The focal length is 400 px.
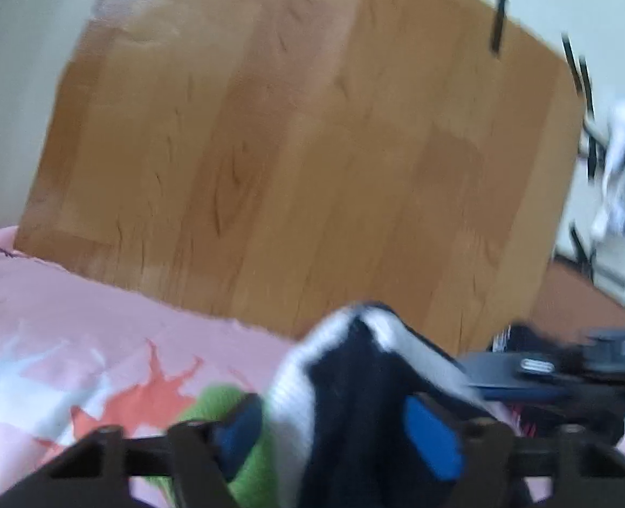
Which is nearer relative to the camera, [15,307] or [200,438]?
[200,438]

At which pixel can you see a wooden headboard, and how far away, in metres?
(304, 154), 0.498 metres

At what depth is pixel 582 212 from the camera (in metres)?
0.577

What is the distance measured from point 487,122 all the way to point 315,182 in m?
0.267

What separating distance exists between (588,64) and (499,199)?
351mm

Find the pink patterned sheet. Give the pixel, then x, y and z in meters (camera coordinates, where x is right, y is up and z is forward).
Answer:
(7, 343), at (-0.245, -0.060, 0.247)

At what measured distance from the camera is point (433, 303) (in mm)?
553

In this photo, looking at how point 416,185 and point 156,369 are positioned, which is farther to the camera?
point 416,185

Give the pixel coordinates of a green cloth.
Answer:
(218, 407)

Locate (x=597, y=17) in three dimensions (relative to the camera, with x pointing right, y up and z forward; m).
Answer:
(0.533, 0.492, 0.535)

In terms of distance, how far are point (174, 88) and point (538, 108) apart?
20.67 inches

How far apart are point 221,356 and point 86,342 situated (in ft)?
0.451

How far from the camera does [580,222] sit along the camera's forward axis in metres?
0.578

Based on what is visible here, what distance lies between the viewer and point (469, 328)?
565 millimetres

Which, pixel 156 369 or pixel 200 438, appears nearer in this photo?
pixel 200 438

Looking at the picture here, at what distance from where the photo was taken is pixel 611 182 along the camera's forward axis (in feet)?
1.735

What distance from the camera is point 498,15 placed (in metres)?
0.499

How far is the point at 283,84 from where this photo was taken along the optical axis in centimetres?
47.9

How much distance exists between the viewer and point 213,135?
47.8cm

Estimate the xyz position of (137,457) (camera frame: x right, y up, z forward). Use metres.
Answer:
(-0.043, -0.046, 0.080)
